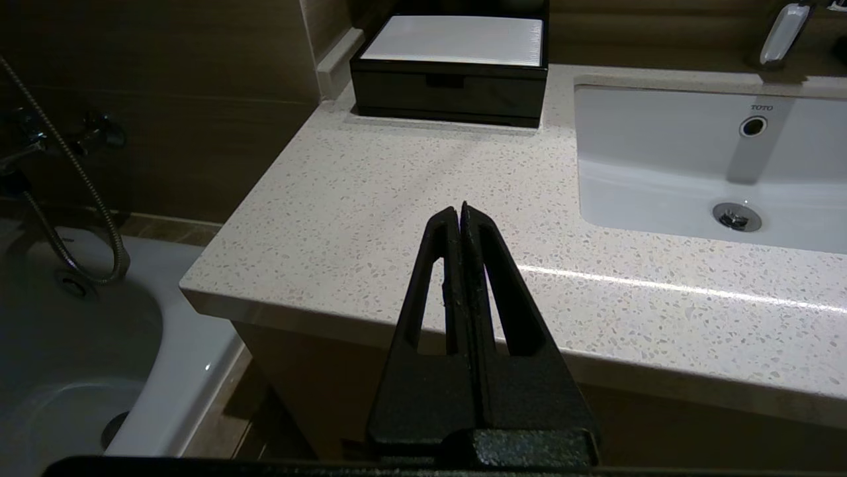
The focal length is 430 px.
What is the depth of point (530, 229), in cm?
37.6
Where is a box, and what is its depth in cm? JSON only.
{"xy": [454, 72], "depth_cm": 47.1}
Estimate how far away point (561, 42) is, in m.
0.654
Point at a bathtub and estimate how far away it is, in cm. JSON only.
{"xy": [79, 371], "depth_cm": 90.6}
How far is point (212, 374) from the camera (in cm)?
54.9
